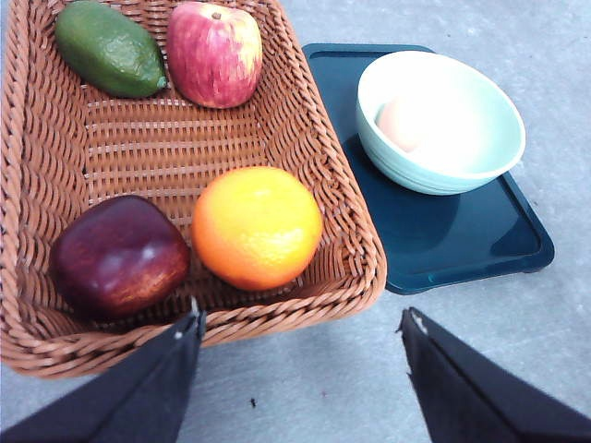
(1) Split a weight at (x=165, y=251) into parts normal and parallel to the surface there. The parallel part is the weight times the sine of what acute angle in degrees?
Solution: 37°
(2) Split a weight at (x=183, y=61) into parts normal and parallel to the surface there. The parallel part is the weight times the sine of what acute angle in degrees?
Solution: 76°
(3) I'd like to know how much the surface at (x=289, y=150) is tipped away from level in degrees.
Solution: 65°
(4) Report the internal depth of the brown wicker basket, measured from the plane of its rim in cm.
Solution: 5.5 centimeters
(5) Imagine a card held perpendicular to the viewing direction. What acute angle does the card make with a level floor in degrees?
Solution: 34°
